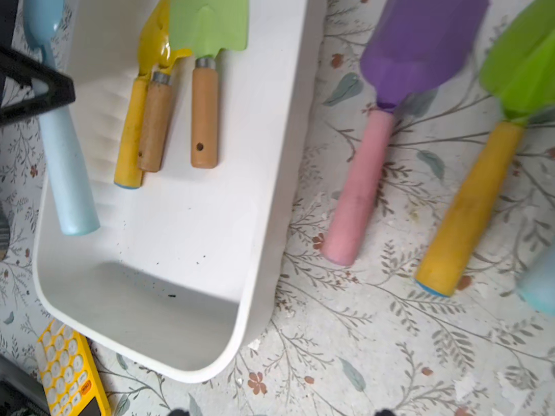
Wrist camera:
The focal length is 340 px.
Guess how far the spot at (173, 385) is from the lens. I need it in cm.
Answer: Close to 32.0 centimeters.
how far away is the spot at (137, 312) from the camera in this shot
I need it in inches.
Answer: It's about 12.1 inches away.
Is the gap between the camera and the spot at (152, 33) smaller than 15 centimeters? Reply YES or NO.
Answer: NO
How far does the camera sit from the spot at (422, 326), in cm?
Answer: Close to 22.7 centimeters.
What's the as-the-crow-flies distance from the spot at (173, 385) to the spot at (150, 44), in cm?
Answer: 30.3 centimeters
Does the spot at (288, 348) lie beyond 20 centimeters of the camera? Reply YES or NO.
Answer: YES
